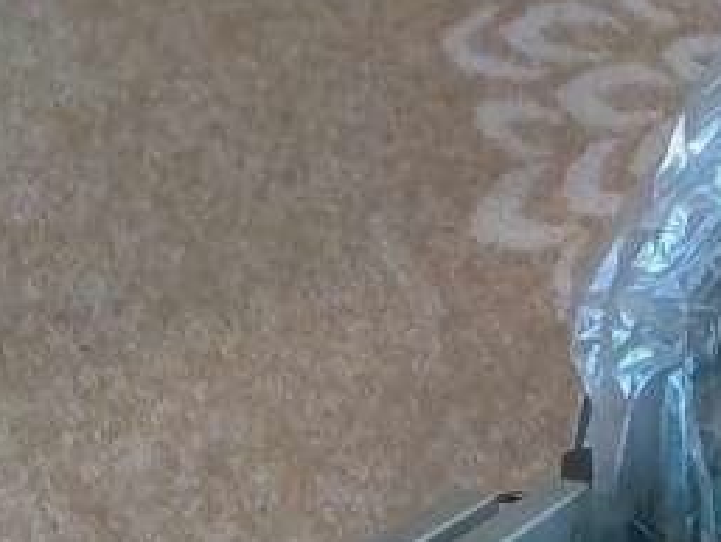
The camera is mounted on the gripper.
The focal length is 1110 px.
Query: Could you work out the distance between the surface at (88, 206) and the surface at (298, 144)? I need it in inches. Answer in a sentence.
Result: From the surface at (88, 206) to the surface at (298, 144) it is 4.1in.
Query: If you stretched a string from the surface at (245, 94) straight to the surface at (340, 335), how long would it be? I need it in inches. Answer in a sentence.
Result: The 3D distance between the surface at (245, 94) and the surface at (340, 335) comes to 5.3in.
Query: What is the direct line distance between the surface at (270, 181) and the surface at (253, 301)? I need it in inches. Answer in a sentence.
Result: A string stretched from the surface at (270, 181) to the surface at (253, 301) would measure 2.4in.
